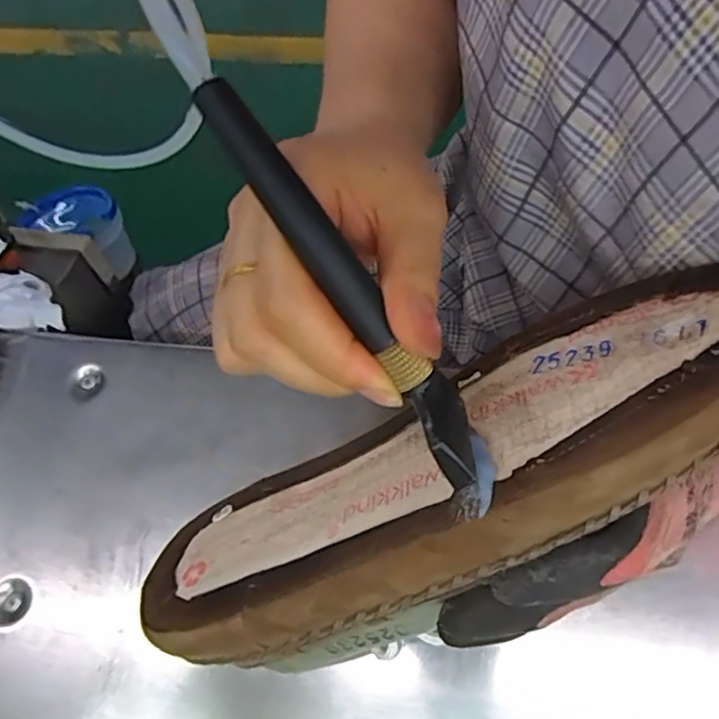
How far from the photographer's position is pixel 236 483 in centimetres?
34.6

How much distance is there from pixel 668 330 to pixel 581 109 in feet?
0.32

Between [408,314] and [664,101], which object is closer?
[408,314]

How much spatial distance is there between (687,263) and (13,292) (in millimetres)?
379

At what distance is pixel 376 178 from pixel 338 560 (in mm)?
130

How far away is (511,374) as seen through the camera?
234 millimetres

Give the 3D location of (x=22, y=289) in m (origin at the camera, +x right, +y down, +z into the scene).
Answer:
(-0.198, -0.039, 0.415)

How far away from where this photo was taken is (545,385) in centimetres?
21.8

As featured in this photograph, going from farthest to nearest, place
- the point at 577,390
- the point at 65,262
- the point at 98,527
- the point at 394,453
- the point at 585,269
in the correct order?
the point at 65,262, the point at 98,527, the point at 585,269, the point at 394,453, the point at 577,390

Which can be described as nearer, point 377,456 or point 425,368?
point 425,368

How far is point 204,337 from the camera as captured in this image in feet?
1.64

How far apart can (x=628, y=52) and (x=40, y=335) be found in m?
0.36

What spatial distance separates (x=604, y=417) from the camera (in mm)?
190

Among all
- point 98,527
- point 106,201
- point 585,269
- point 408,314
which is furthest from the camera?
point 106,201

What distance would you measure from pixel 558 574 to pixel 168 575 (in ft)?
0.52

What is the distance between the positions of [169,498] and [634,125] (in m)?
0.29

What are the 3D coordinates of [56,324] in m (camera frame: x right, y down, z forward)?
(-0.181, -0.019, 0.418)

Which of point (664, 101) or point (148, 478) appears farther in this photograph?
point (148, 478)

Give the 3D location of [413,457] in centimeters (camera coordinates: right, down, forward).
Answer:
(2.1, 3.8, 23.2)

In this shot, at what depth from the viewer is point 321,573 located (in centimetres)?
21.6

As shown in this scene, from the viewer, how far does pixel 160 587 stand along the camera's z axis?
0.26 m

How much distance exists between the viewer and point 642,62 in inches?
8.68

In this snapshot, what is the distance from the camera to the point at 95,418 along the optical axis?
0.39 m
